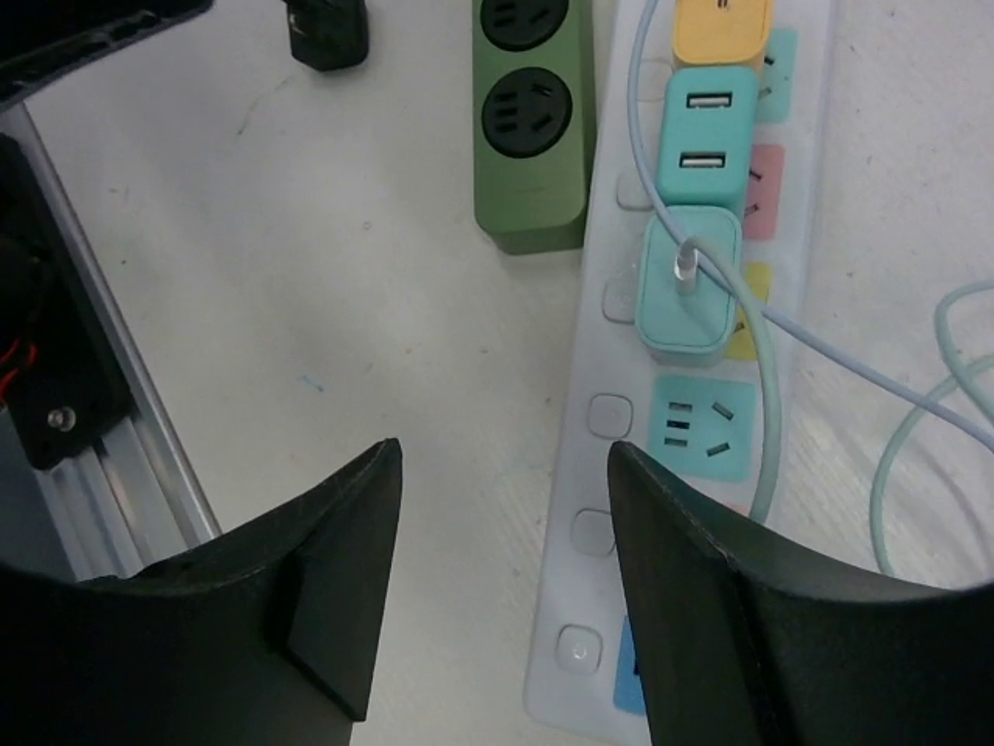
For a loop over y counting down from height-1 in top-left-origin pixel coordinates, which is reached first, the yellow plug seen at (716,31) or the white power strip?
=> the white power strip
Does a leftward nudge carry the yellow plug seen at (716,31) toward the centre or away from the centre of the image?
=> toward the centre
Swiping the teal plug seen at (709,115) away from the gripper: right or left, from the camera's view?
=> right
